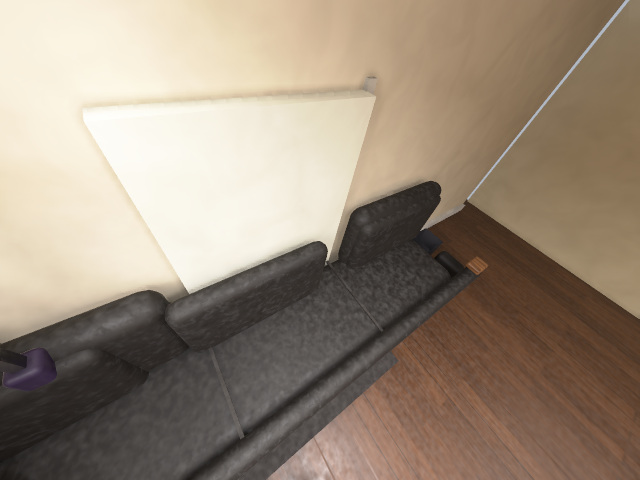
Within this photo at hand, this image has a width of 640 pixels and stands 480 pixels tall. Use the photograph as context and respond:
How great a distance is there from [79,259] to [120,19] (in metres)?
0.955

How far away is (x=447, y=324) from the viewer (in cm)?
273.8

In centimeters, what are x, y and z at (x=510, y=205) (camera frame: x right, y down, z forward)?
(333.4, -60.4, 399.0)

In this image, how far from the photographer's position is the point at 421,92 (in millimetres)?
1534

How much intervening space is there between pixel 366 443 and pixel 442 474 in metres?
0.643

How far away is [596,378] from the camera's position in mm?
2567

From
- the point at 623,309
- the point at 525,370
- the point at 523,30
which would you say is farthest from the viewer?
the point at 623,309

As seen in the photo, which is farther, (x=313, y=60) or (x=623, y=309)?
(x=623, y=309)

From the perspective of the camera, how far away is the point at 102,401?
1.319 metres

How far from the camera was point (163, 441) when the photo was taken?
4.301 ft

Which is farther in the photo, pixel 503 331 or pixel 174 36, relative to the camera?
pixel 503 331

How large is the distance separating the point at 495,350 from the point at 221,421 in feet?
9.470

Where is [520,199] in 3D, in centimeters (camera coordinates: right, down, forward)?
(338.1, -68.3, 384.5)

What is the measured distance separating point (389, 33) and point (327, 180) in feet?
2.535

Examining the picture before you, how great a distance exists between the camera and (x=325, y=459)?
181.9cm

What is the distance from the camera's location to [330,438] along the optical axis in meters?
1.906

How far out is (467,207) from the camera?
4.408 m

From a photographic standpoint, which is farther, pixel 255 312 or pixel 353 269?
pixel 353 269

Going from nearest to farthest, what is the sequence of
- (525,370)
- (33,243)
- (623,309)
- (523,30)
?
(33,243)
(523,30)
(525,370)
(623,309)

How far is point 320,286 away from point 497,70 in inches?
92.07

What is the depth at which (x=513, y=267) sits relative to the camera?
352.4cm

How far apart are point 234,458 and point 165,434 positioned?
0.447 m

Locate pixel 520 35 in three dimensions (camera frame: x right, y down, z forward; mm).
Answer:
(1511, -1541, 1718)
